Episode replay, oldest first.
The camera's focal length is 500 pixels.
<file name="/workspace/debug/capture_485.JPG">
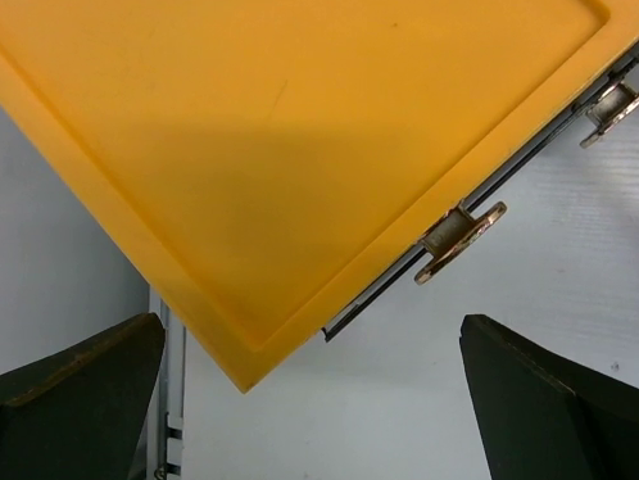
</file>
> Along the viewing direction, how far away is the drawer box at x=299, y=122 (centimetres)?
That's 15.1 centimetres.
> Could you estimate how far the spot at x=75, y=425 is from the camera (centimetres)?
Roughly 9.9 centimetres.
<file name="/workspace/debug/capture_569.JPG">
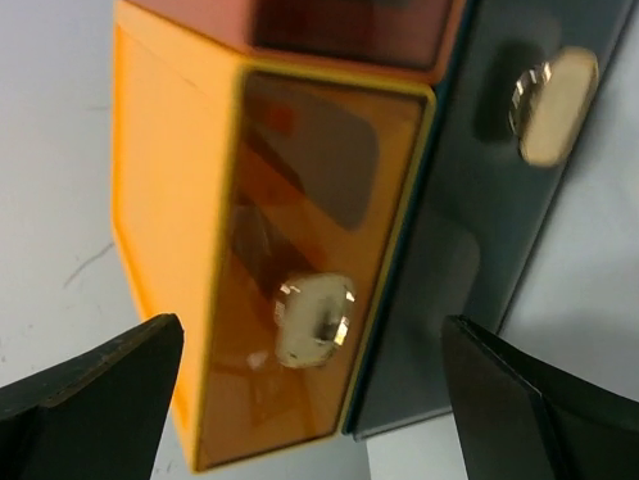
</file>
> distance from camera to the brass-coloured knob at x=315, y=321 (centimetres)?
Somewhere near 17.4 centimetres.
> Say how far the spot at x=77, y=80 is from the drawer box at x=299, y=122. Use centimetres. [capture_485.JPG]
approx 8.1 centimetres
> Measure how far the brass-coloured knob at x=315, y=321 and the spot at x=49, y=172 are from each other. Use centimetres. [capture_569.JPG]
Estimated: 34.4 centimetres.
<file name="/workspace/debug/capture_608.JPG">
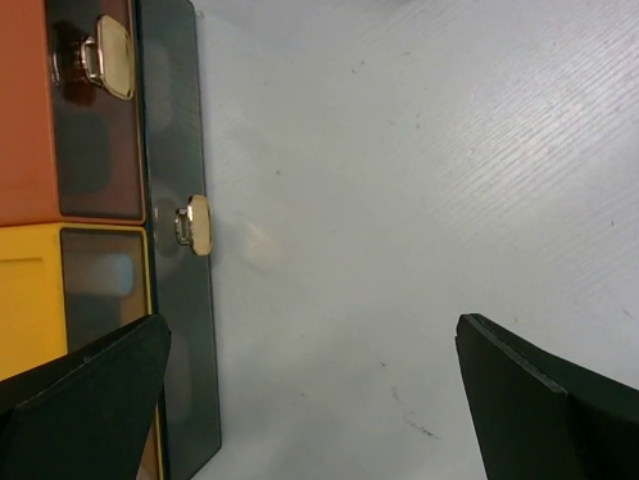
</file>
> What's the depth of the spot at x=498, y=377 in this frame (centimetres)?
Roughly 11.1 centimetres.
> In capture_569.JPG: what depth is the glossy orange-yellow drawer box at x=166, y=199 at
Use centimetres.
It's roughly 23.0 centimetres from the lens.
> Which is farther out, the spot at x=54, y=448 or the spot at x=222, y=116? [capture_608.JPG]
The spot at x=222, y=116 is the more distant one.
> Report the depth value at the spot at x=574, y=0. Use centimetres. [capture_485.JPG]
It's about 12.7 centimetres away.
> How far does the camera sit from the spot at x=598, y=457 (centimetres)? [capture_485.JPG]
7.2 centimetres or so.
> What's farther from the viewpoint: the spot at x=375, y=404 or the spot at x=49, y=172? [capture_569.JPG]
Probably the spot at x=49, y=172.
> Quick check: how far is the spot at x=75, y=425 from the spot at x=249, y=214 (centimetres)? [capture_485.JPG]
Roughly 7.8 centimetres in a straight line.
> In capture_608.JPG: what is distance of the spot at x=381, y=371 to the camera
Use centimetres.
Around 34.1 centimetres.
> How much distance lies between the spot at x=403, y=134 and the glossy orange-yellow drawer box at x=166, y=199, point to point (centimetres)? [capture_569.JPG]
roughly 11.5 centimetres
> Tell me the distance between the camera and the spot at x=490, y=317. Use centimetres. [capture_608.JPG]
The camera is 32.6 centimetres from the spot at x=490, y=317.
